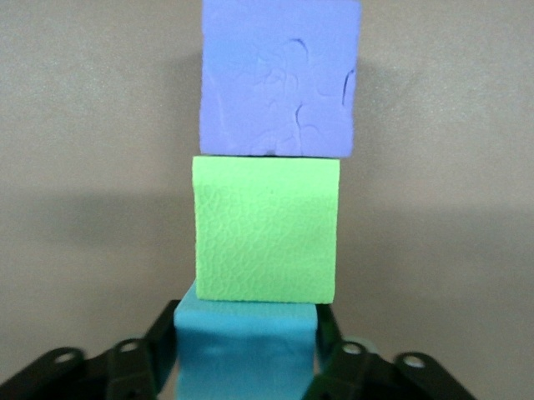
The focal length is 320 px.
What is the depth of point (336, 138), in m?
0.12
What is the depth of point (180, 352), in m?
0.13
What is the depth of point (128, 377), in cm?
8.9
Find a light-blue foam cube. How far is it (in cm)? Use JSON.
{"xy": [246, 358], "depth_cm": 13.0}
